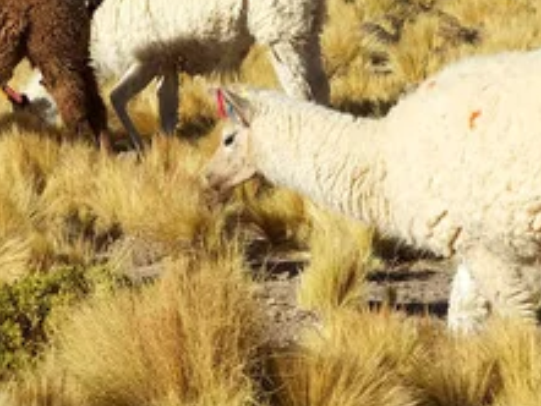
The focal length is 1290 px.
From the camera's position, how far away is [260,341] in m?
5.11

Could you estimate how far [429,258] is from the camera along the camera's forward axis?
7265 millimetres

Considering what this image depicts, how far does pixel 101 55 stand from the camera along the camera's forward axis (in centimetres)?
913

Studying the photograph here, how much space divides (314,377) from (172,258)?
7.67 feet

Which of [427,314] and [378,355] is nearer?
[378,355]

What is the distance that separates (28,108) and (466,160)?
535cm

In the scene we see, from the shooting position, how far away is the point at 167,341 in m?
4.88

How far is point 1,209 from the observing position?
24.7 feet

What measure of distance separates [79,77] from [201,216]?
75.9 inches

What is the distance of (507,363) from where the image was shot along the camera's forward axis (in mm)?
5031

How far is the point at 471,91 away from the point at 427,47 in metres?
8.56

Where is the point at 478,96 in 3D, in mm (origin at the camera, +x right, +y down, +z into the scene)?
(803, -411, 4930)

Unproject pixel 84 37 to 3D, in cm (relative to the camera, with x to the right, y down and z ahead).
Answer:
(-126, -112, 882)

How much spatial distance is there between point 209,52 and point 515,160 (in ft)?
15.3

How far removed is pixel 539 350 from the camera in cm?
510

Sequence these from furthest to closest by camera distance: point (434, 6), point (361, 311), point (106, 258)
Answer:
point (434, 6), point (106, 258), point (361, 311)

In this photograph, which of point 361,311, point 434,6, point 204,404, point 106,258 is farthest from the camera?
point 434,6

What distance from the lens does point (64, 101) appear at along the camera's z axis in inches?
347

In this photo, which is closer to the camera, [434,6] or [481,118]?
[481,118]

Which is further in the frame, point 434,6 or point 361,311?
point 434,6

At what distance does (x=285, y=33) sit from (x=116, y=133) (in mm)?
1936

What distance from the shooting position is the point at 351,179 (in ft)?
18.5

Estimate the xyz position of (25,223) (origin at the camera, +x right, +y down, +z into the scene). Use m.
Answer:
(-1.37, 0.11, 7.35)
